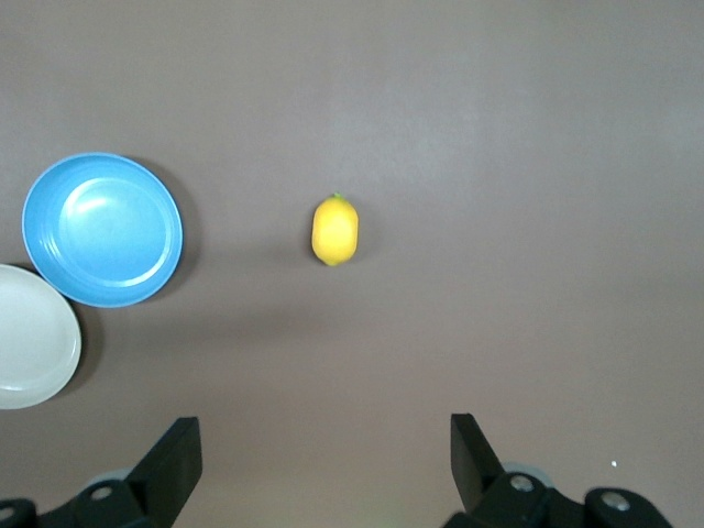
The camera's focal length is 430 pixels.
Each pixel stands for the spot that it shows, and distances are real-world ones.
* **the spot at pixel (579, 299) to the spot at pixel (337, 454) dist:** 42.6 cm
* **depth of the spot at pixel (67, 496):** 62.2 cm
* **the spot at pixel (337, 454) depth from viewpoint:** 63.8 cm
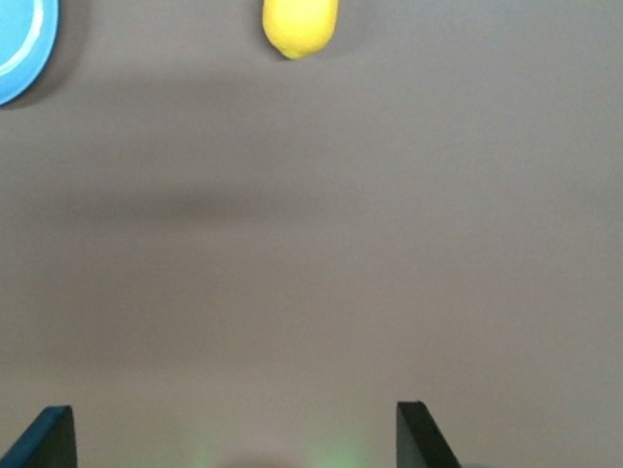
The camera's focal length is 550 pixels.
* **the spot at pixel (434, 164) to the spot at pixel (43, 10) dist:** 36.5 cm
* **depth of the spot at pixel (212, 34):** 45.7 cm
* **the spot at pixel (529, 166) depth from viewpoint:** 51.4 cm
